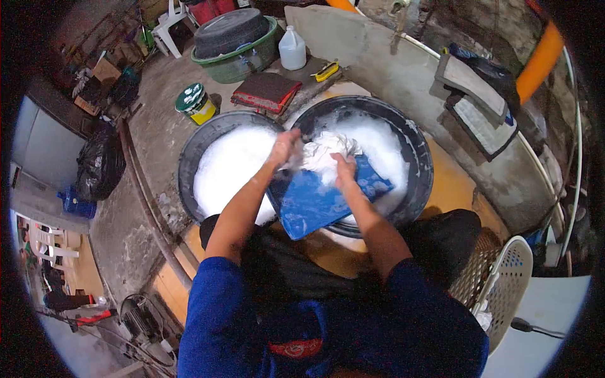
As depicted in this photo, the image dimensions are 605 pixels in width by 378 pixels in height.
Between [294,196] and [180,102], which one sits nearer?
[294,196]

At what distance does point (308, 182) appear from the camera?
0.57m

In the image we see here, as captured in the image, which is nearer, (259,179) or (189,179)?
(259,179)

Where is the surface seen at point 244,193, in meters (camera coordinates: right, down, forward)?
(-0.123, 0.010, 0.367)

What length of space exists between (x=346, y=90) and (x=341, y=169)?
60.9 centimetres

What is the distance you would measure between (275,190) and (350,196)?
7.88 inches

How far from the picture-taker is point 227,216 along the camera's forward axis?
32.0 cm

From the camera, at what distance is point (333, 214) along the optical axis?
53.4 centimetres

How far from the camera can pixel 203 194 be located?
72.7cm

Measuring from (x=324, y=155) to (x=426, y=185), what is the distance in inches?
14.42

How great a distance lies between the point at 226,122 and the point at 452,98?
37.46 inches

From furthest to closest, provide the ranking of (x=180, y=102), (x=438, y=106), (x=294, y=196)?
(x=180, y=102) → (x=438, y=106) → (x=294, y=196)

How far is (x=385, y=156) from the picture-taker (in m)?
0.75

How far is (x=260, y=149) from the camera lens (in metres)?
0.75

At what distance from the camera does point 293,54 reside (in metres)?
0.84

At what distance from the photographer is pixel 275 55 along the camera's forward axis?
888 mm

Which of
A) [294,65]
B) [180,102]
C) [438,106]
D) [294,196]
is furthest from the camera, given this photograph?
[294,65]

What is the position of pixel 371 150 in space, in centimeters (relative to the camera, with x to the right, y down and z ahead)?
(26.3, -15.6, 75.8)

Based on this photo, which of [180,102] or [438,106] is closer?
[438,106]

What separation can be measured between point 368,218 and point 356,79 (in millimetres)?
827

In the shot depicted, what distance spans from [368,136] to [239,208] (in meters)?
0.61

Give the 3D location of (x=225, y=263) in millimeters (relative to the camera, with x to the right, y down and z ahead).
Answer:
(-137, 125, 285)

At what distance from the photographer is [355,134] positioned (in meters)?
0.75
